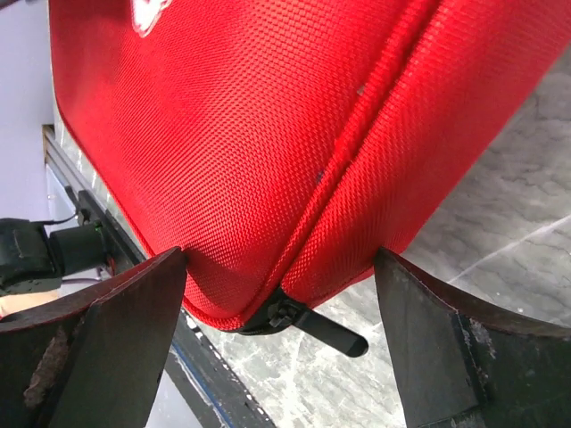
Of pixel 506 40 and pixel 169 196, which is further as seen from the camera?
pixel 169 196

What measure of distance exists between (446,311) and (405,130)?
0.05 meters

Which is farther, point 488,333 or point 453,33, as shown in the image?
point 453,33

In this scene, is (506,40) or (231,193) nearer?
(506,40)

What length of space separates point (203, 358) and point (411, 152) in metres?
0.34

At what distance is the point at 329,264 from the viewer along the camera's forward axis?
123 millimetres

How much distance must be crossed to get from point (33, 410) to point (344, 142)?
0.10 meters

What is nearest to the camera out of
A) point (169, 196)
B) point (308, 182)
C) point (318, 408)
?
point (308, 182)

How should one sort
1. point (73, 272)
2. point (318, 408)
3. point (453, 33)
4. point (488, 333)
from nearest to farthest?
point (488, 333) < point (453, 33) < point (318, 408) < point (73, 272)

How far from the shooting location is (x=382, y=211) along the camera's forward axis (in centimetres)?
11.6

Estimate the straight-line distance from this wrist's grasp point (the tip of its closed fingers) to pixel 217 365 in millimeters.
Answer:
253

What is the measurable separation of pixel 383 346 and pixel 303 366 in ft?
0.26

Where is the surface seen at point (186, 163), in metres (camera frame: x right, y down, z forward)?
(-0.041, -0.019, 0.136)

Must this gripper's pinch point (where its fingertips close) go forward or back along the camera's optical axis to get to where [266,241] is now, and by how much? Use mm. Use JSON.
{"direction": "back", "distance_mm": 27}

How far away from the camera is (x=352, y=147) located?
0.10 metres

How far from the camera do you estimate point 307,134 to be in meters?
0.11

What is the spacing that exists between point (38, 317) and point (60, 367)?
12mm

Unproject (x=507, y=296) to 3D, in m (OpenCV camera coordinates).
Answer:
(0.096, 0.038, 0.155)

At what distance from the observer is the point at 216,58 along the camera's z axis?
11.8cm

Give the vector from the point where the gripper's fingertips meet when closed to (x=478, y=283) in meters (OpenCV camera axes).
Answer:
(0.092, 0.015, 0.014)

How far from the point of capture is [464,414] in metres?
0.07

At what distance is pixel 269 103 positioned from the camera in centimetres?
10.9

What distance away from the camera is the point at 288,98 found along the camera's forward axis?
106 mm

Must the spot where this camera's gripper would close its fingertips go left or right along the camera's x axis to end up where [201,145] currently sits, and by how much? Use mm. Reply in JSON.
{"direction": "left", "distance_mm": 28}

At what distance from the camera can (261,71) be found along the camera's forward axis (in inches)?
4.27

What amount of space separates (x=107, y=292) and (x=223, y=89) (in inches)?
2.86

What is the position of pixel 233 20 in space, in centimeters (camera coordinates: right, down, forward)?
(-1.9, -6.1, 11.1)
